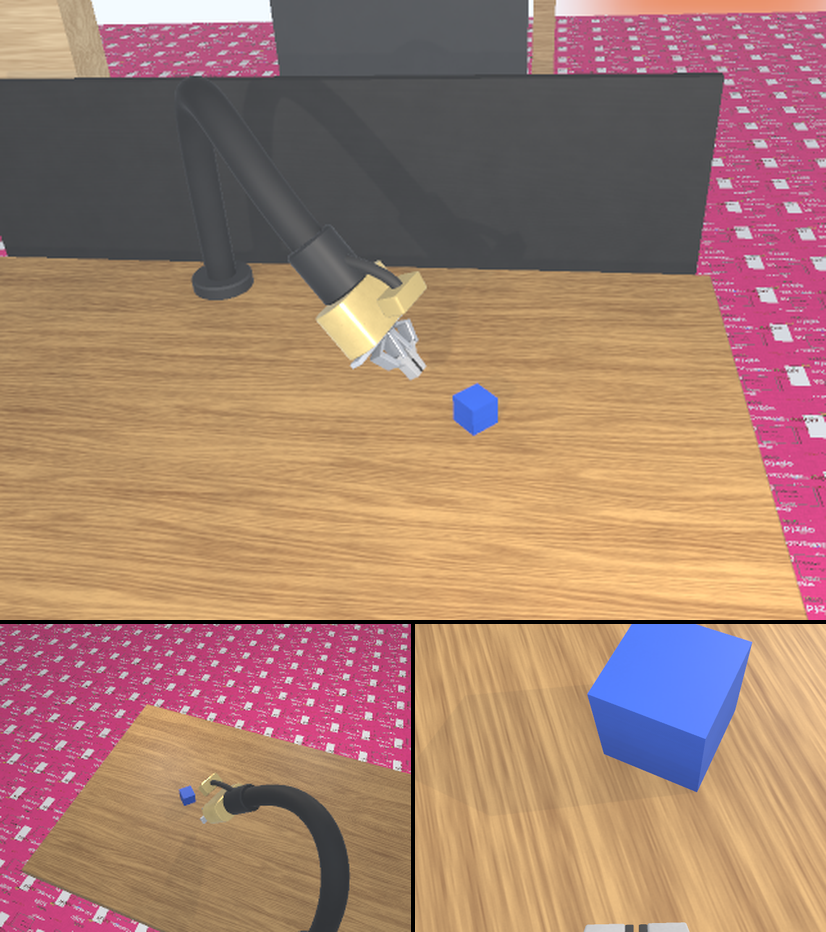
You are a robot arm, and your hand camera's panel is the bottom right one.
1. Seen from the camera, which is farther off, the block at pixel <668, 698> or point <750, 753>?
Point <750, 753> is the more distant one.
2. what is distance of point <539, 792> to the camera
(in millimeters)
153 mm or so.
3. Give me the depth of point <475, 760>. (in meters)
Roughly 0.161 m.
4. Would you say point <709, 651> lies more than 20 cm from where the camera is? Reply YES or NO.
NO
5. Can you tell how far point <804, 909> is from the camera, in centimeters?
12.8 cm from the camera.
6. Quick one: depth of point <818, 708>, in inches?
Estimated at 6.2 in.
